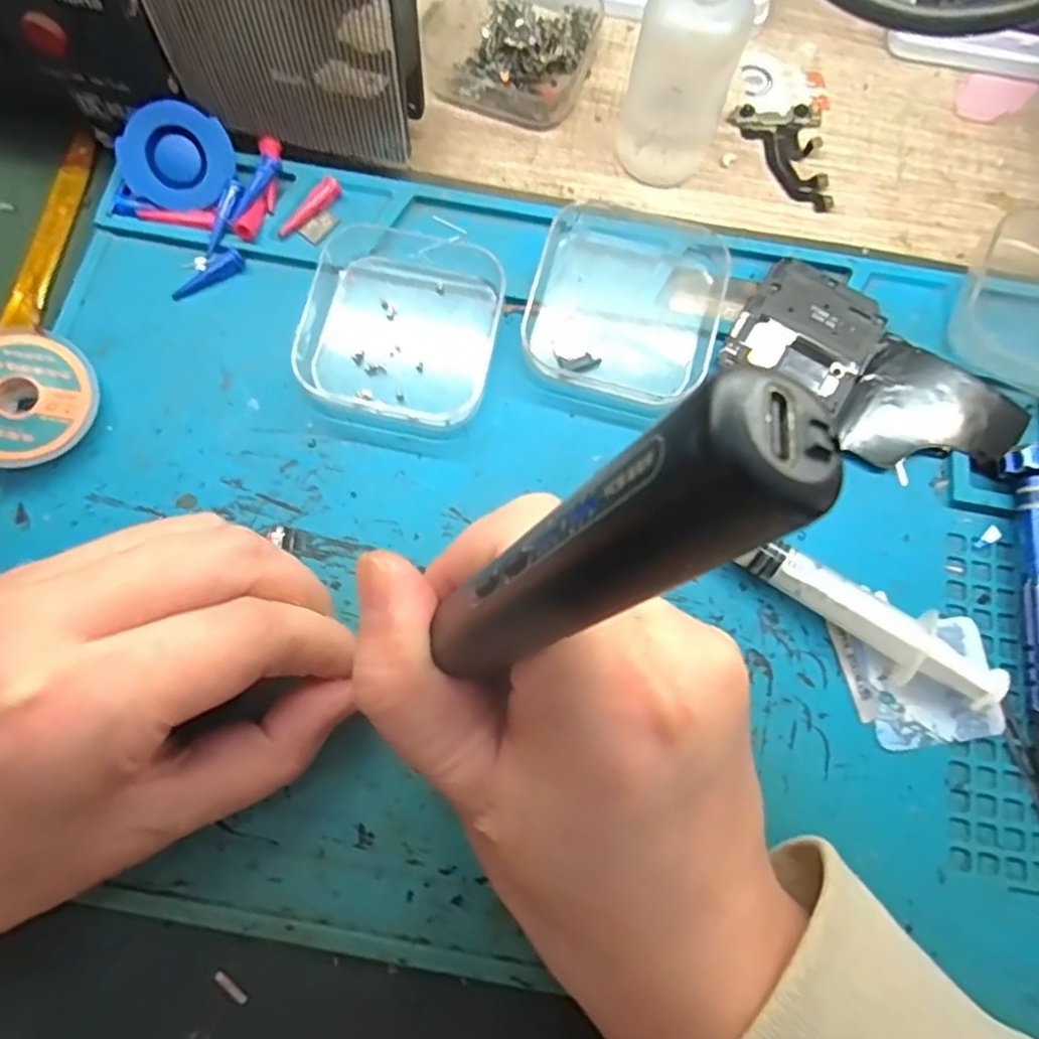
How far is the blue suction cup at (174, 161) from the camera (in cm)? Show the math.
Edge pixels: (114, 154), (234, 154)
True span ≈ 4.2 cm
Span in pixels = 234 − 114 = 120 px
Focal length ≈ 680 px
Distance = focal length × true span / span in pixels = 680 × 4.2 / 120 = 23.8 cm
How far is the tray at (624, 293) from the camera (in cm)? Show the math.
Edge pixels: (530, 285), (717, 332)
True span ≈ 6.7 cm
Span in pixels = √((717 − 530)² + (332 − 285)²) = 193 px
Distance = focal length × true span / span in pixels = 680 × 6.7 / 193 = 23.6 cm
